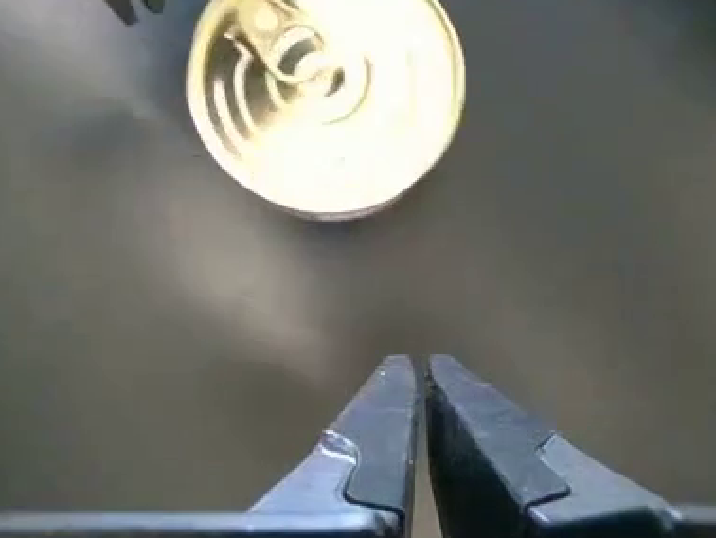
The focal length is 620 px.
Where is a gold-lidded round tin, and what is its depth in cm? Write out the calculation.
Position in the image: (326, 55)
Edges: (201, 16), (450, 141)
Apparent size = √((450 - 201)² + (141 - 16)²) = 279 px
Physical size ≈ 9.3 cm
Distance = focal length · physical size / apparent size = 620 · 9.3 / 279 = 20.7 cm
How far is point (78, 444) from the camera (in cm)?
22.8
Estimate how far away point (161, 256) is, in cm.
23.3
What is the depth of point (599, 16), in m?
0.245
